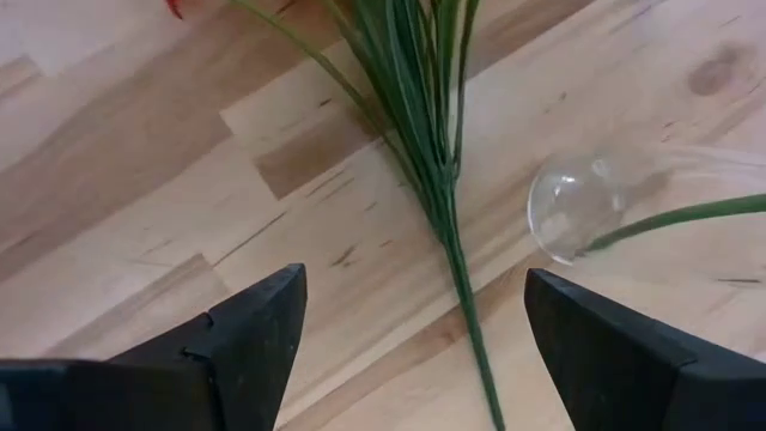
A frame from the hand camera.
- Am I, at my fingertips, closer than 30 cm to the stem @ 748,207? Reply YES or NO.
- YES
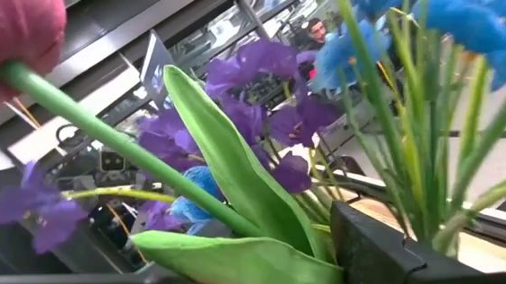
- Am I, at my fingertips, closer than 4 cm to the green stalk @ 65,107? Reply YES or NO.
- NO
